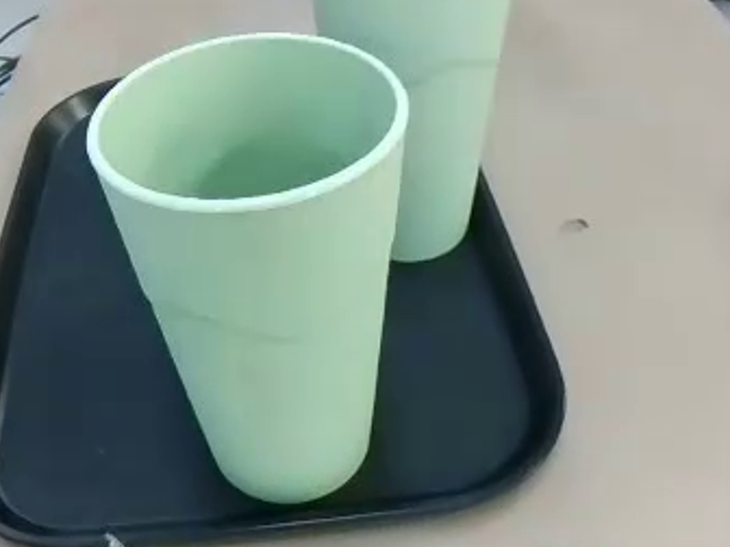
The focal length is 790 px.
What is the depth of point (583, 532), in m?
0.295
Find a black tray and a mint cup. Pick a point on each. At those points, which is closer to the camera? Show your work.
Black tray: at (77, 435), depth ≈ 33.2 cm
Mint cup: at (246, 153), depth ≈ 26.1 cm
Depths: 26.1 < 33.2
Closer: mint cup
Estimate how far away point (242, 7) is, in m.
0.595
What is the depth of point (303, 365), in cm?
23.4
